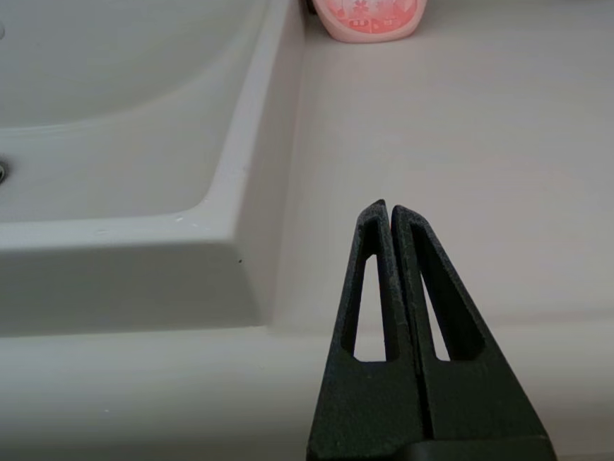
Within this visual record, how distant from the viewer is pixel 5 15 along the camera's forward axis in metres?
0.43

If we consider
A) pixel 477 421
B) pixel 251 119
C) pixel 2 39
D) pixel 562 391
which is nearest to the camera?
pixel 477 421

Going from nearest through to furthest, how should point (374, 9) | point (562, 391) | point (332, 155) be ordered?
point (562, 391)
point (332, 155)
point (374, 9)

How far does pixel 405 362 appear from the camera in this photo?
0.08m

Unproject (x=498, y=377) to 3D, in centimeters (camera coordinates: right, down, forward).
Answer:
(3.2, 2.5, 7.2)

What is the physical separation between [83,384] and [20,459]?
1.84 inches

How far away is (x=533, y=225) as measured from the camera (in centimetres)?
23.7

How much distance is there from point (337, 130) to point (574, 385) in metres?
0.22

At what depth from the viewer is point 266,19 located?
332mm

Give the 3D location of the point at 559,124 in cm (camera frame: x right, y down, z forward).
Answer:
(17.3, -7.3, 29.4)

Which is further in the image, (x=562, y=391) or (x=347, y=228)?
(x=347, y=228)

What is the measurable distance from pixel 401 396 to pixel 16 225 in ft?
0.57

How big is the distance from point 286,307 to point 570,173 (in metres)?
0.19

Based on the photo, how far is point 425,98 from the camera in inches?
13.15

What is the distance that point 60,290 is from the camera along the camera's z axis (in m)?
0.19

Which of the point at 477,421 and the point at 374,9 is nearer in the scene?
the point at 477,421

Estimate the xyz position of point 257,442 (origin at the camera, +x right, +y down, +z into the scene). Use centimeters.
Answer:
(-2.0, 8.9, 19.2)

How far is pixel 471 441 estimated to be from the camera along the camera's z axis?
0.06 m

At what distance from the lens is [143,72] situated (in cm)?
44.1

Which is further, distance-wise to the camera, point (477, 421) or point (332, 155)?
point (332, 155)

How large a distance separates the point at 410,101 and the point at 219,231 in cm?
21.5

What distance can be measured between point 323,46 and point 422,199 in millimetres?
217

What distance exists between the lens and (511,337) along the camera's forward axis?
18.4 centimetres
